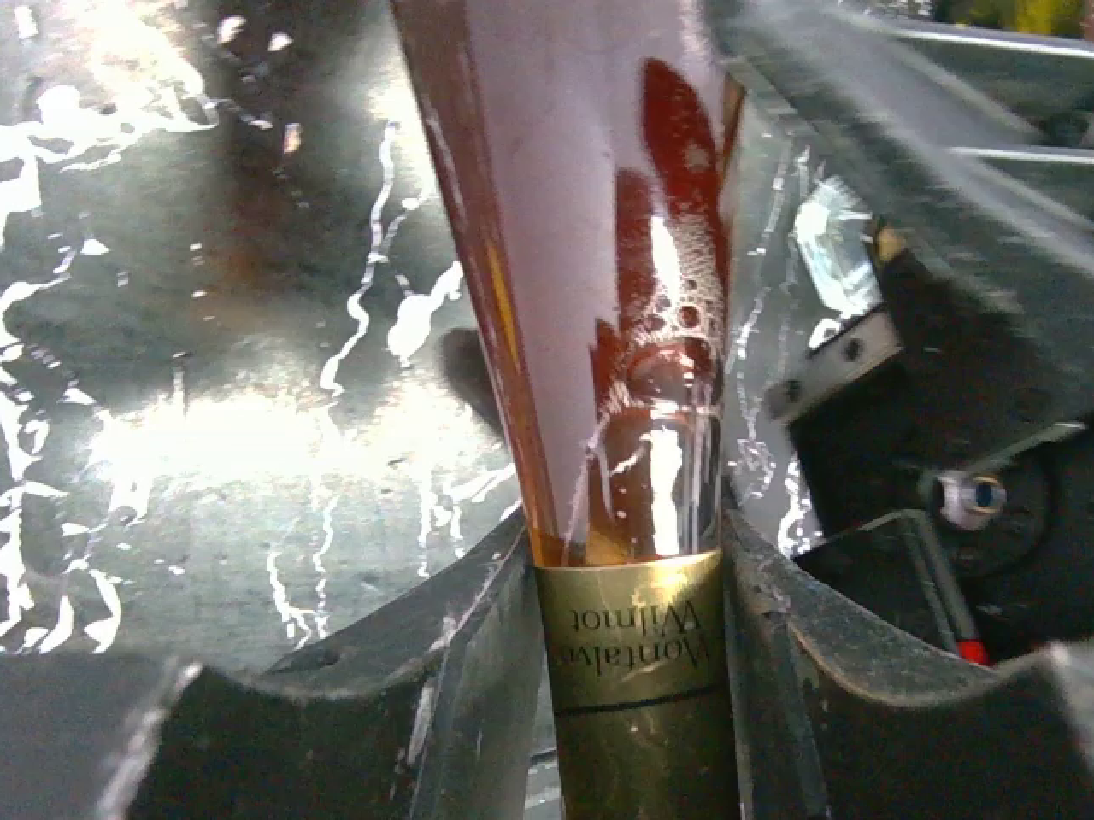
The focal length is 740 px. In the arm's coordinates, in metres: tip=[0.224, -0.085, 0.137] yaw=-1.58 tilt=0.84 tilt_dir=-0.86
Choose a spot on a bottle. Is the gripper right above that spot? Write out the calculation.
Bottle: at (576, 93)
Spot straight below the gripper: (388, 368)
Offset right in the picture ≈ -0.014 m (measured in the arm's xy plane; from this camera angle, the point appears right of the landing spot)
Offset up in the picture ≈ 0.076 m
Picture right, in the arm's axes = (cos(yaw), sin(yaw)) = (cos(-1.58), sin(-1.58)) = (-0.009, -1.000)
Picture up, in the arm's axes = (-sin(yaw), cos(yaw)) = (1.000, -0.009)
Move = offset right × picture right + offset up × picture up = -0.014 × (-0.009, -1.000) + 0.076 × (1.000, -0.009) = (0.076, 0.013) m
Goal = tip + move = (0.224, -0.085) + (0.076, 0.013) = (0.300, -0.072) m
Length of the move = √(0.076² + 0.013²) = 0.077 m
Lined up (within 0.02 m)? 0.077 ≥ 0.02, so no
